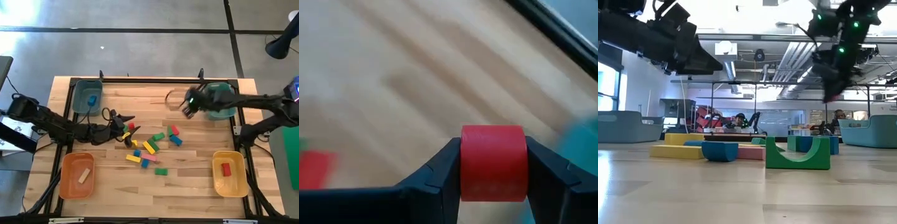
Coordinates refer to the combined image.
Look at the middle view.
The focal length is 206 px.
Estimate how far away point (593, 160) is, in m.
0.248
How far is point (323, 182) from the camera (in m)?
0.188
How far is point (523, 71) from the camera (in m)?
0.257
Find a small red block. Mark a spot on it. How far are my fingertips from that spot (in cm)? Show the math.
Where the fingertips would meet: at (493, 145), depth ≈ 10.9 cm
Small red block: at (493, 162), depth ≈ 8.6 cm
Forward = object depth - fingertip depth = 8.6 - 10.9 = -2.3 cm
Right of the fingertips ≈ -0.2 cm
Down from the fingertips ≈ 0.3 cm
Total distance = √(forward² + right² + down²) = √((-2.3)² + (-0.2)² + 0.3²) = 2.3 cm
